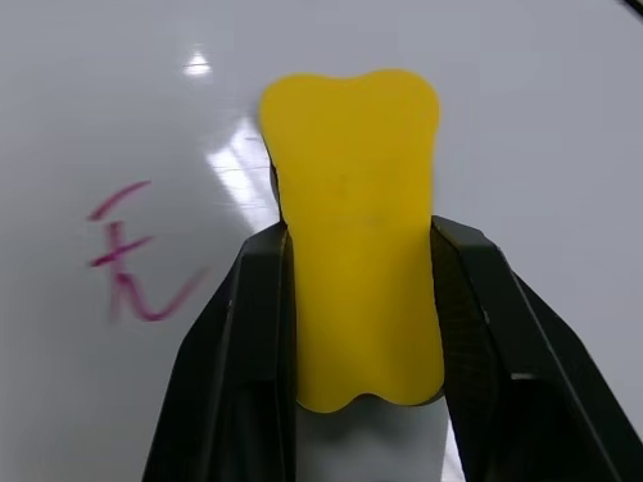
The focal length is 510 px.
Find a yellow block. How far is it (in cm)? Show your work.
Location: (348, 140)
Edge pixels: (346, 78), (373, 392)
Apparent size = √((373 − 346)² + (392 − 78)²) = 315 px
True size ≈ 6.2 cm
Distance from the camera = focal length × true size ÷ apparent size = 510 × 6.2 ÷ 315 = 10.0 cm
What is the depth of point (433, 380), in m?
0.088
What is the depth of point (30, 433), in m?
0.099
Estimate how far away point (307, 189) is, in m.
0.099
